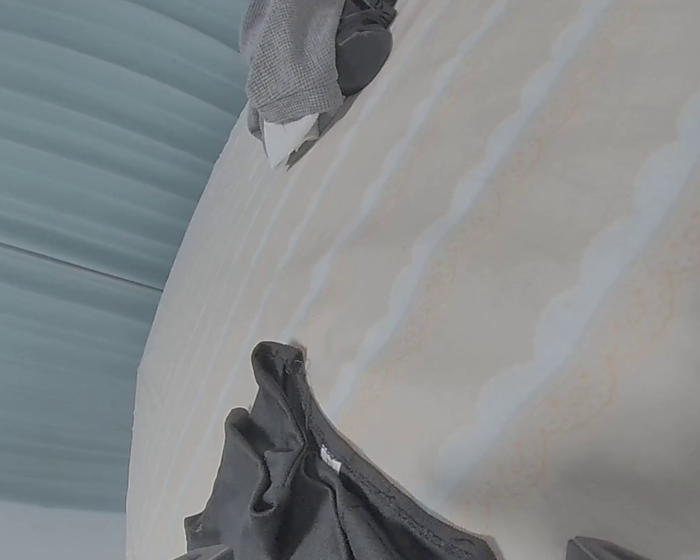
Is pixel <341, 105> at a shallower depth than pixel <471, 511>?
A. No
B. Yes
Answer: A
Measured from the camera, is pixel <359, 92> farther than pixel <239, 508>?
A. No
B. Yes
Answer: B
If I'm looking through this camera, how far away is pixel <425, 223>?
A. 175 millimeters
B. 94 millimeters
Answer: A
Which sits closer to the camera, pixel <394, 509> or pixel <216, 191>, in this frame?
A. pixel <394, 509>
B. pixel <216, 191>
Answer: A
